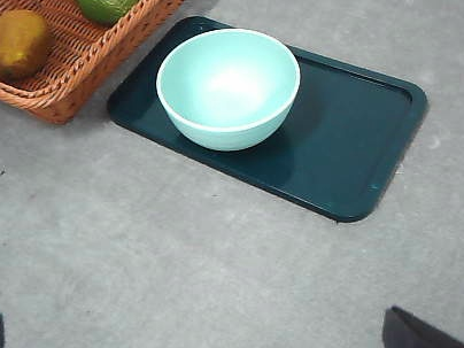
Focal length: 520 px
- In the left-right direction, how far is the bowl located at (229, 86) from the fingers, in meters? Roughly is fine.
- 0.03 m to the right, roughly.
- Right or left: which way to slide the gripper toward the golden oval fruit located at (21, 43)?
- Left, as far as I can tell.
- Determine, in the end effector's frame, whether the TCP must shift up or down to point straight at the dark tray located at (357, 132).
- Shift down.
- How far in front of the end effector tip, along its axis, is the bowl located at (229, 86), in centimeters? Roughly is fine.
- 38 cm.
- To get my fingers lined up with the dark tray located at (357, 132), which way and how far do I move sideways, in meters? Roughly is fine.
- That's 0.14 m to the right.
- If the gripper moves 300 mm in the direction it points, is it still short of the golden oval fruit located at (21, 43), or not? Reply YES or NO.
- YES
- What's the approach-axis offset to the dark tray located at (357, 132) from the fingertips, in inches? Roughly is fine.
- 14 in ahead.
